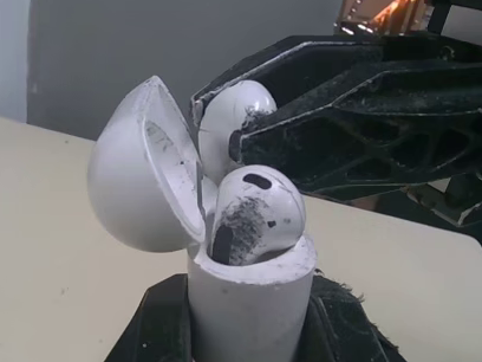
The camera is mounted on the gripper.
If the lid at column 144, row 169 were stacked directly on top of the earbud at column 260, row 219, which way would the lid at column 144, row 169 have to shift sideways in the image: left or right?
right
If the lid at column 144, row 169 and the earbud at column 260, row 219 were packed in a box in reverse order from how the photo shows them, which side would the lid at column 144, row 169 be on, right or left?
right
